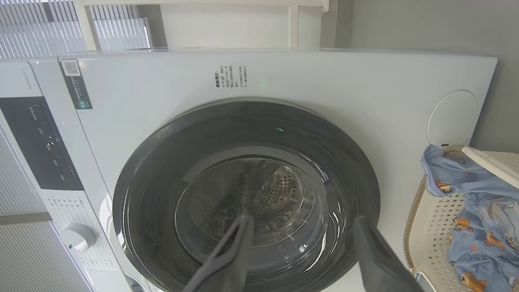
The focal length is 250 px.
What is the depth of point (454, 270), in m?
0.476
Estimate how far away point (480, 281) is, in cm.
43.0
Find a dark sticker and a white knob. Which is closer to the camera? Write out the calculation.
Dark sticker: at (69, 66), depth ≈ 32.1 cm
White knob: at (79, 237), depth ≈ 43.7 cm
Compare the depths: 32.1 < 43.7
Closer to the camera: dark sticker
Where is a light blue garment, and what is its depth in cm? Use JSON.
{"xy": [494, 233], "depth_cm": 38.3}
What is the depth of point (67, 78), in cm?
32.7
